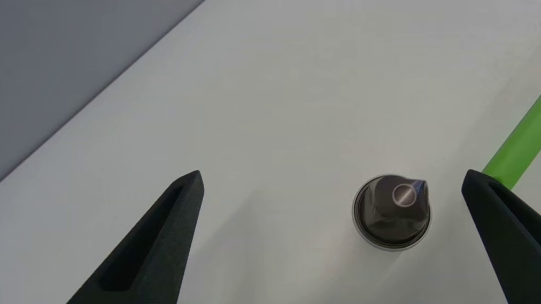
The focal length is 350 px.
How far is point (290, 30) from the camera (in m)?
0.209
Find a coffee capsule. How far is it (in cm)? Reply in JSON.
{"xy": [392, 212], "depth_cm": 14.1}
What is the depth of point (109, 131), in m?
0.198
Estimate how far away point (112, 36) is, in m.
0.190
